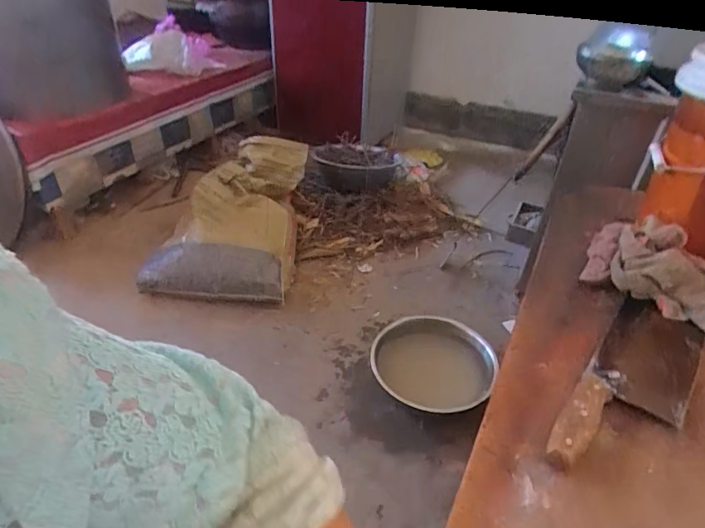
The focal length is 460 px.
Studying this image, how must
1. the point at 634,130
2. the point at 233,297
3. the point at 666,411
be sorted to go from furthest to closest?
1. the point at 233,297
2. the point at 634,130
3. the point at 666,411

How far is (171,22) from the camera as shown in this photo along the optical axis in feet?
7.682

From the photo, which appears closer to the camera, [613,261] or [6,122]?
[613,261]

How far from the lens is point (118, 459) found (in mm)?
205

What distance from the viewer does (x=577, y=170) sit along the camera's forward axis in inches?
46.91

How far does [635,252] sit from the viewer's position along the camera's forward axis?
587mm

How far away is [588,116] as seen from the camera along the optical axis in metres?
1.033

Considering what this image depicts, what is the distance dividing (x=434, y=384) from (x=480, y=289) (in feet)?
1.282

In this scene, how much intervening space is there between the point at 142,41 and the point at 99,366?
277.5cm

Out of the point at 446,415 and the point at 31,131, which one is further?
the point at 31,131

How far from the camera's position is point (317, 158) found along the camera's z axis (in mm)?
1743

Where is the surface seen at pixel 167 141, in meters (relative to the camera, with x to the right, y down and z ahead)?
(-0.861, -0.568, 2.140)

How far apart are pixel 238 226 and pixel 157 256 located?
0.266 m

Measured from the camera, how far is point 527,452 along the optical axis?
0.440 m

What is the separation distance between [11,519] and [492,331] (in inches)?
51.48

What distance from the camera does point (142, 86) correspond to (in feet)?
5.871

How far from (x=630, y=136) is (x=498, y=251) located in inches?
20.33

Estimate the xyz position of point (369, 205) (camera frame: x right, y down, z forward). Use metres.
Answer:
(0.057, -0.195, 1.555)

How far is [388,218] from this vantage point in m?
1.542

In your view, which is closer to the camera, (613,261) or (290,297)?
(613,261)

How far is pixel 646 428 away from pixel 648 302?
18.6 centimetres

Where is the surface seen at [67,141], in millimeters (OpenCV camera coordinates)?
(-905, -390, 1451)

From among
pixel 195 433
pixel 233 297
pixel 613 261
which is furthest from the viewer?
pixel 233 297
